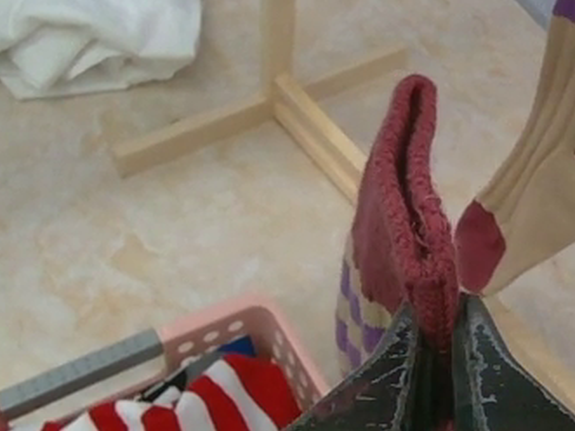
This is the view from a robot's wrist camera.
Measured in 3D, the distance from point (23,106) to point (485,390) is 60.6 centimeters.
The z-distance from the camera to point (490,416) is 8.3 centimeters.
Of point (23,106) and point (280,291), the more remote from the camera is point (23,106).
As the crow flies, point (99,252) to point (483,153) is 31.4 centimeters.
From the viewpoint of this photo, point (99,252) is 56.5 centimeters away.
Relative to the camera, point (485,390) sits at a depth of 9.2 centimeters.
